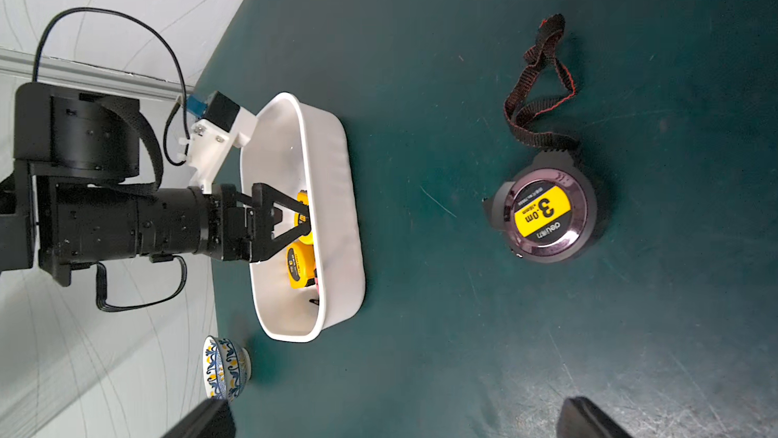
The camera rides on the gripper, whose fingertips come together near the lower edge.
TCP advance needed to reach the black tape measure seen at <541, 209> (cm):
12.8
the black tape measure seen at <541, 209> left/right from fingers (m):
0.089 right
